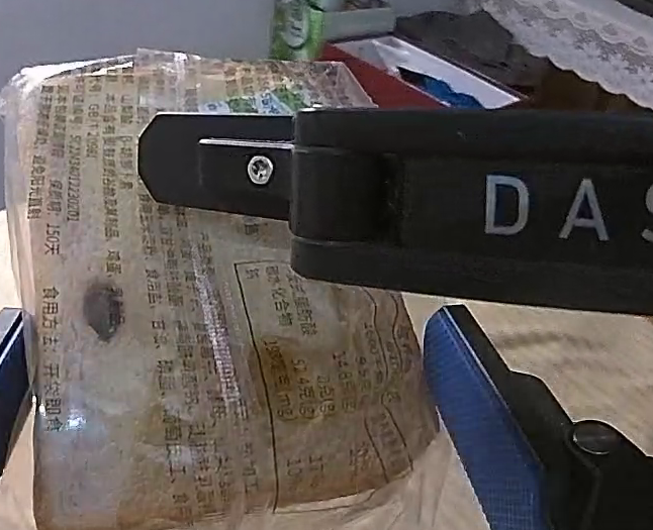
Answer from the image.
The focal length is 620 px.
quick q: pixel (181, 47) under 1200 mm from the cam? Answer yes or no.
yes
quick q: pixel (338, 39) under 2000 mm from the cam? Answer yes or no.
yes
quick q: pixel (629, 458) under 200 mm from the cam? Answer yes or no.
yes
quick q: pixel (268, 279) under 200 mm from the cam? Answer yes or no.
yes
quick q: pixel (400, 360) under 83 mm from the cam? Answer yes or no.
no
quick q: pixel (541, 519) under 130 mm from the cam? Answer yes or no.
yes
What's the range from the camera to pixel (522, 413) in mm? Reply in plain English.
Looks like 92 mm.
